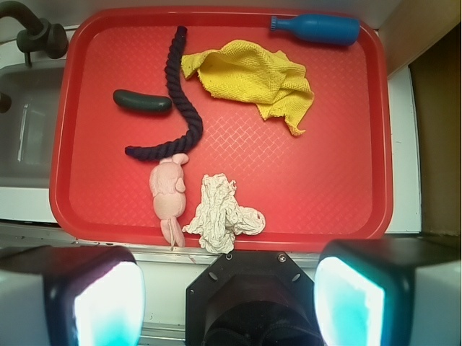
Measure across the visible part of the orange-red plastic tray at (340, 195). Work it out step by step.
Actual size: about 41.1 cm
Edges: (57, 120), (390, 134)
Apparent size = sqrt((390 - 57)^2 + (134 - 120)^2) = 333 px
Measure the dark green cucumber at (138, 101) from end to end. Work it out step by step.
Actual size: about 7.3 cm
Edges: (114, 97), (171, 107)
Apparent size = sqrt((171 - 114)^2 + (107 - 97)^2) = 58 px
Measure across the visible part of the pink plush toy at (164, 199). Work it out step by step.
Actual size: about 3.5 cm
Edges: (153, 199), (185, 200)
Apparent size = sqrt((185 - 153)^2 + (200 - 199)^2) = 32 px
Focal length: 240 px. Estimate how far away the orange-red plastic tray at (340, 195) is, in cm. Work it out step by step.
Depth = focal length * actual size / apparent size = 240 * 41.1 / 333 = 29.6 cm
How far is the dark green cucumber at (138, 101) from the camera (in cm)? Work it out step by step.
Depth = focal length * actual size / apparent size = 240 * 7.3 / 58 = 30.2 cm
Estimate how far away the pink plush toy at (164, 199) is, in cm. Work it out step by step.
Depth = focal length * actual size / apparent size = 240 * 3.5 / 32 = 26.2 cm
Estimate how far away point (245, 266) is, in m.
0.271
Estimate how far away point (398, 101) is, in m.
0.302
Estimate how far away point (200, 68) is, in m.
0.284
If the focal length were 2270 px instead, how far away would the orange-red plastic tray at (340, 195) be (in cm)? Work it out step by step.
Depth = focal length * actual size / apparent size = 2270 * 41.1 / 333 = 280.2 cm
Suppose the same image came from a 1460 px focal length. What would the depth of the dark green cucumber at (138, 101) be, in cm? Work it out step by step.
Depth = focal length * actual size / apparent size = 1460 * 7.3 / 58 = 183.8 cm
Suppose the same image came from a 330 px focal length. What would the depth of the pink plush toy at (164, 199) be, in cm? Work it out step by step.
Depth = focal length * actual size / apparent size = 330 * 3.5 / 32 = 36.1 cm
